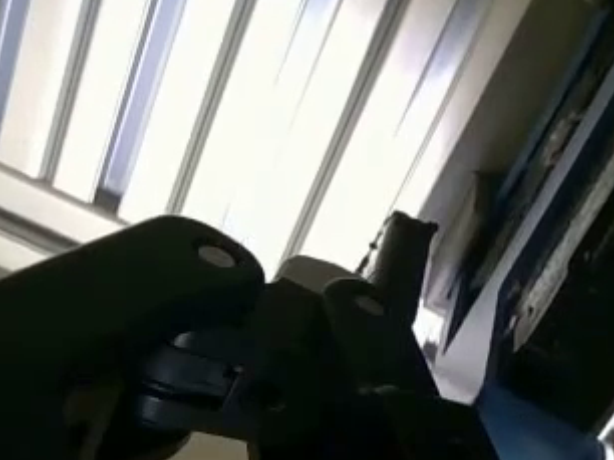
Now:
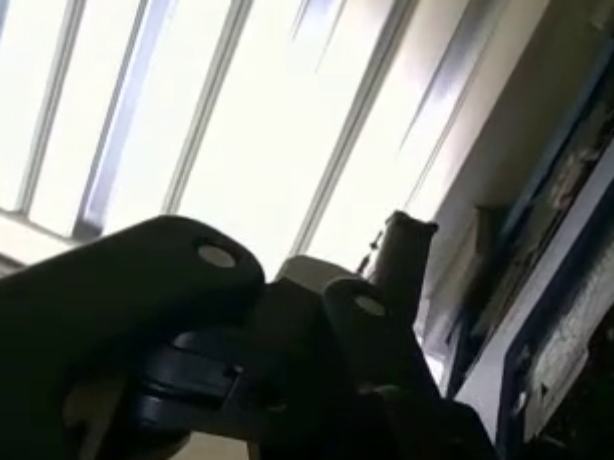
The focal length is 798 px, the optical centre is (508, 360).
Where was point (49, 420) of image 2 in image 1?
on the gripper
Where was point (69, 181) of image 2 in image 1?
[89, 155]
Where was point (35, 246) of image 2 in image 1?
[56, 212]
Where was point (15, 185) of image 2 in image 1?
[38, 156]
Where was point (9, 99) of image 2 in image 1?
[34, 71]
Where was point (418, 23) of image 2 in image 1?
out of view
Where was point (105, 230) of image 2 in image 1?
[124, 196]
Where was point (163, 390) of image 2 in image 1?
on the gripper
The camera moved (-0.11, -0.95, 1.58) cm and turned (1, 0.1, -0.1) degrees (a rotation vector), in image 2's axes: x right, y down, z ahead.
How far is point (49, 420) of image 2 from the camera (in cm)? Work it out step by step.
Match in image 1: it moves with the camera, so can't triangulate
Depth by eye ~ 6.9 cm
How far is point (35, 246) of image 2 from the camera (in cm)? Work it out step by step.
Match in image 1: (56, 212)
Lens distortion: too large to triangulate
Depth by eye ~ 26.2 cm
